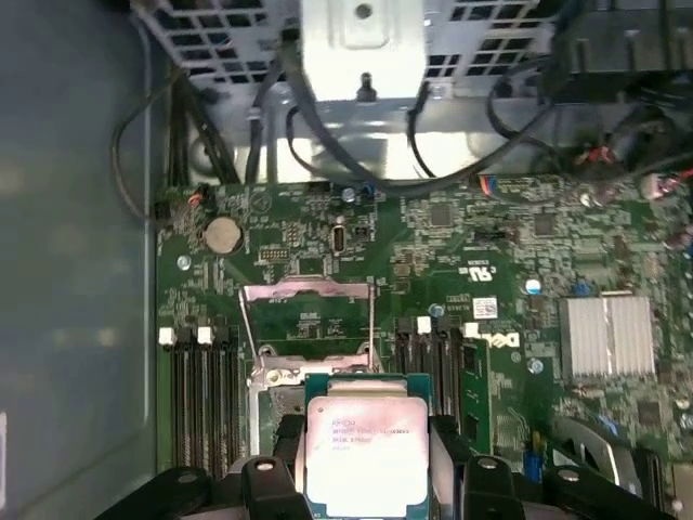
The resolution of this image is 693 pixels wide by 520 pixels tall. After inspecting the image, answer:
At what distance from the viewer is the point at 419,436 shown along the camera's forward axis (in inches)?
5.88

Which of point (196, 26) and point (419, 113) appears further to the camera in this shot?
point (419, 113)

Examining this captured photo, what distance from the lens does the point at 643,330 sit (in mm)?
227

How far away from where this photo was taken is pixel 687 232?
0.236 m

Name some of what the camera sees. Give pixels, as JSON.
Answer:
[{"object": "cpu cover", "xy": [309, 288]}]

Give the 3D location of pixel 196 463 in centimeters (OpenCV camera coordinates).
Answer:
(-8.0, 10.8, 23.3)

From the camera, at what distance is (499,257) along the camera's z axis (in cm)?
24.1

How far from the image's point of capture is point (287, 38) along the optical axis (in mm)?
188

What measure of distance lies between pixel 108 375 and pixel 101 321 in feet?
0.086

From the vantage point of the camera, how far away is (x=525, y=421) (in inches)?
9.21

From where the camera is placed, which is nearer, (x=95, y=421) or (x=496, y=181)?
(x=95, y=421)

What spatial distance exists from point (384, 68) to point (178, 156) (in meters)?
0.152

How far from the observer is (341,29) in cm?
16.6

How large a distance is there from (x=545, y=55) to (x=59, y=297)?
0.262 metres

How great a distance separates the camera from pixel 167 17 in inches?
7.61

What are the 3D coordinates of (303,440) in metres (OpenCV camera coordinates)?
(-0.014, 0.060, 0.146)

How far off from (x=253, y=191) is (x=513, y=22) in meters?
0.158

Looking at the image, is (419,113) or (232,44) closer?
(232,44)
